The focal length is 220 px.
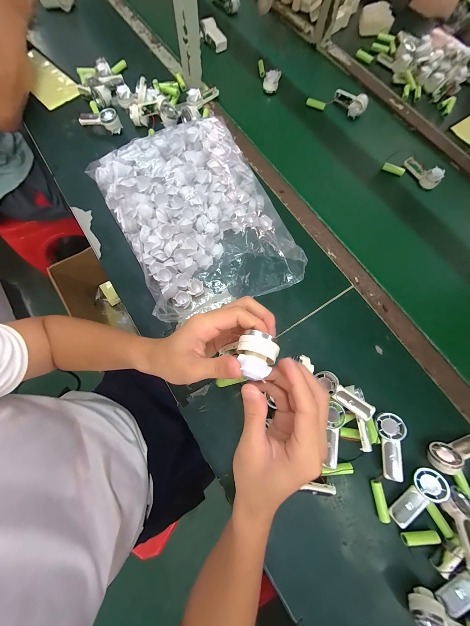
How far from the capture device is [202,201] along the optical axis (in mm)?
425

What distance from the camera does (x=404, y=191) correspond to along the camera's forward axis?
549mm

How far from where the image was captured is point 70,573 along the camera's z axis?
0.228 metres

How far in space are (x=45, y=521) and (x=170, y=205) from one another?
47.2cm

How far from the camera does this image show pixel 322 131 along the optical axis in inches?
24.18

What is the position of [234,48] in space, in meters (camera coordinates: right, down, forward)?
(-0.002, -0.783, 0.656)

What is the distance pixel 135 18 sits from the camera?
0.664 metres

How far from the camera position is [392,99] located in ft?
1.967

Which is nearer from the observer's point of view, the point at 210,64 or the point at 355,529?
the point at 355,529

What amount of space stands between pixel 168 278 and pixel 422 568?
59.0 cm

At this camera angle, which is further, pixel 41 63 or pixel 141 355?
pixel 41 63

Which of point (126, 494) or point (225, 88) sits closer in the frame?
point (126, 494)

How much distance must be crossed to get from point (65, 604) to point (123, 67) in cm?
101.9

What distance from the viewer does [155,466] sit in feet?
1.385

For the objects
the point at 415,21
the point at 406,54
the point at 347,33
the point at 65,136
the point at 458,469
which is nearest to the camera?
the point at 458,469

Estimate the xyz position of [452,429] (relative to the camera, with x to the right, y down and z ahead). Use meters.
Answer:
(0.361, 0.193, 0.369)

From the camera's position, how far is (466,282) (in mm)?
575

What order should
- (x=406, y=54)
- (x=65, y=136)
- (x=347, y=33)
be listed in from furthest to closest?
(x=347, y=33), (x=406, y=54), (x=65, y=136)

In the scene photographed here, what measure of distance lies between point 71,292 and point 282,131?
37.49 inches

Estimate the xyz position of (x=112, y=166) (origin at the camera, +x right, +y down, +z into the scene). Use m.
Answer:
(-0.228, -0.274, 0.413)

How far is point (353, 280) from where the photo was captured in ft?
1.448

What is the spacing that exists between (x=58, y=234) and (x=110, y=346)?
82.2 centimetres

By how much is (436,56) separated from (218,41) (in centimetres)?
57.9
